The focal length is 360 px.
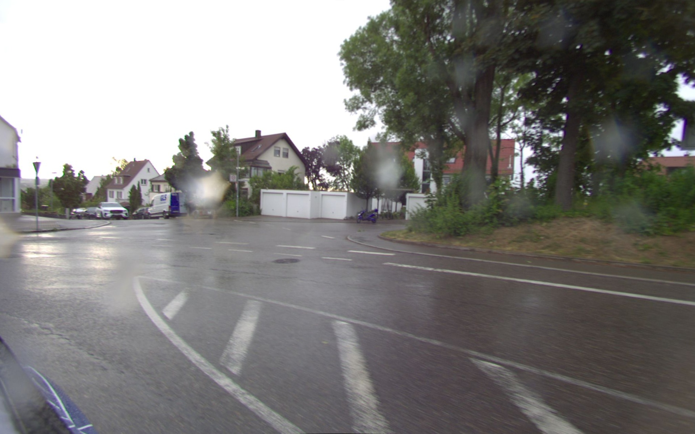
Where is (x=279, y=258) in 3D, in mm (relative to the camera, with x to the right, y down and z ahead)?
(-1689, 1129, 9796)

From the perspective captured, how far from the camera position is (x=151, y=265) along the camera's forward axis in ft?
30.1

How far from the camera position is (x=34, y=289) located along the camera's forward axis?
22.2 feet

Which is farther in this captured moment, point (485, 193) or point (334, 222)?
point (334, 222)

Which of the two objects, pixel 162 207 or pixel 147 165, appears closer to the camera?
pixel 162 207

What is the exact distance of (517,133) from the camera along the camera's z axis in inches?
1051

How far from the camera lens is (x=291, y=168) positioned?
48582 millimetres

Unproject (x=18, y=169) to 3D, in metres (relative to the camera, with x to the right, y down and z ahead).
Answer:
(-23.10, -3.24, 25.78)

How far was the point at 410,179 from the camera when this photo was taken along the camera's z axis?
4218 centimetres

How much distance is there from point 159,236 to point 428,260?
1321cm

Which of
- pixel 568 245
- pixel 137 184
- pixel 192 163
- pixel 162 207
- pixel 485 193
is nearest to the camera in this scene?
pixel 568 245

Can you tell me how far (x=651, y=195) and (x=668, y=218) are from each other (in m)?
1.50

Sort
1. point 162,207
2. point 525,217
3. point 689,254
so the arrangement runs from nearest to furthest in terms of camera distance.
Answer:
point 689,254
point 525,217
point 162,207

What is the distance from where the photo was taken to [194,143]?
33.9 metres

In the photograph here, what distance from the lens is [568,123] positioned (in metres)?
12.3

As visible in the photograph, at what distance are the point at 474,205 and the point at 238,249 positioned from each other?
8361mm

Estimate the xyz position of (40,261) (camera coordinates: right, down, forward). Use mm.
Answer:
(-8505, 1260, 10179)

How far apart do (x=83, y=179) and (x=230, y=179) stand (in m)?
20.0

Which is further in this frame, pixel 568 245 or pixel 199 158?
pixel 199 158

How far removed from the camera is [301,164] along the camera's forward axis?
163ft

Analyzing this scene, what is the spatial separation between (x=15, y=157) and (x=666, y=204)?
138 feet

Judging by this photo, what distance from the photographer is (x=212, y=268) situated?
8.46 m

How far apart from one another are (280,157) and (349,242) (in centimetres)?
3498
